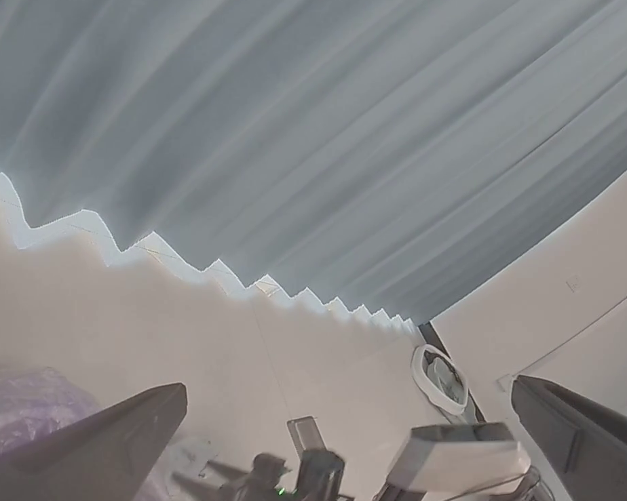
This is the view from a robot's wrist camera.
[INFO] estimated depth of the spot at (43, 379): 30.3 cm
[INFO] camera depth of the spot at (573, 6): 59.2 cm
[INFO] the spot at (67, 52) camera distance: 43.6 cm
